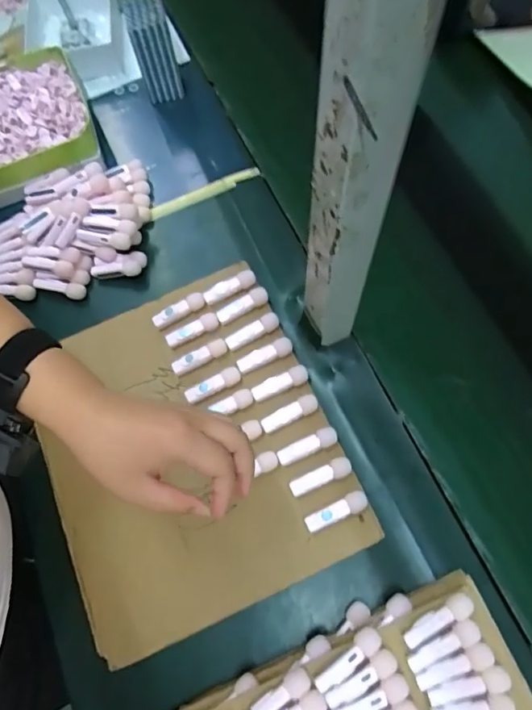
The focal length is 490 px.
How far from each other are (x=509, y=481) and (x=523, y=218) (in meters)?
0.381

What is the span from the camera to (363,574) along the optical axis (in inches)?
18.91

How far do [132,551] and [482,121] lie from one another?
68.6cm

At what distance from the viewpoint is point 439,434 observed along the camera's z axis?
0.525m

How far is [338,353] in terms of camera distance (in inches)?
21.67

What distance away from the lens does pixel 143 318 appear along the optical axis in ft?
1.933

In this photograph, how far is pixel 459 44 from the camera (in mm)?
650

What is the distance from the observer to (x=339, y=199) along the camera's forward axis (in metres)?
0.324

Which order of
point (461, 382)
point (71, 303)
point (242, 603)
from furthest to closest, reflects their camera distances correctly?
1. point (71, 303)
2. point (461, 382)
3. point (242, 603)

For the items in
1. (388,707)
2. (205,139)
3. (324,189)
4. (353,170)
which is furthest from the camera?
(205,139)

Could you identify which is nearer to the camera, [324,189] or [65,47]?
[324,189]

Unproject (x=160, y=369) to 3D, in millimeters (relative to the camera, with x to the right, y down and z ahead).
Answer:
(-120, 17, 562)

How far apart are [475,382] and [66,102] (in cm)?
63.0

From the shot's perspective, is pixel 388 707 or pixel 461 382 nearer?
pixel 388 707

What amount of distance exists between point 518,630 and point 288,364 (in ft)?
1.097

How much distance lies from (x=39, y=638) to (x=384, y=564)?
0.374 m

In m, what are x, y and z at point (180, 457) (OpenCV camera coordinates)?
(-0.057, 0.068, 0.328)

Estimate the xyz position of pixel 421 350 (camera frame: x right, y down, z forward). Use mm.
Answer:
(176, -5, 558)

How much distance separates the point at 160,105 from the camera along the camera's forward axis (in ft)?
2.326

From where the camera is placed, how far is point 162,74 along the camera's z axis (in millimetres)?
668

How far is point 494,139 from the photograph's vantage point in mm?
664

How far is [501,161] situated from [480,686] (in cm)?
61.5
